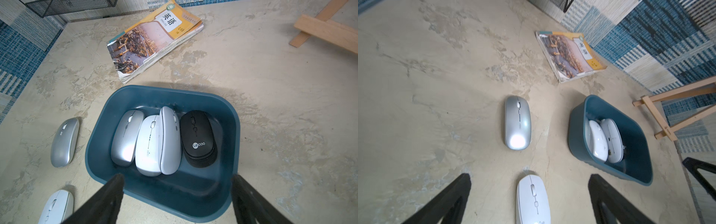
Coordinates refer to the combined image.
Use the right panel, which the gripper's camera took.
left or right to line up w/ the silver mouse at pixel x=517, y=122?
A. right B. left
B.

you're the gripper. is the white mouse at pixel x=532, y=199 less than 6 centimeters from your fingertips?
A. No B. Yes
A.

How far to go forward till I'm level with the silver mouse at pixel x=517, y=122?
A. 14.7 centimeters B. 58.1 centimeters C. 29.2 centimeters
A.

